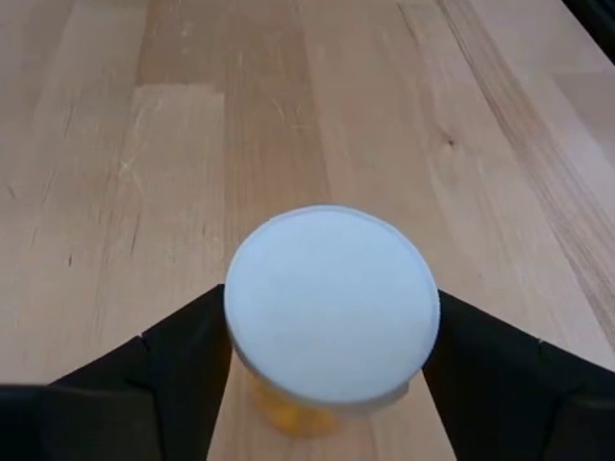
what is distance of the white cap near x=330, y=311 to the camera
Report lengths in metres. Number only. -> 0.084
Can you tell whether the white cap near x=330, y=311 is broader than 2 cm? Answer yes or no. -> Yes.
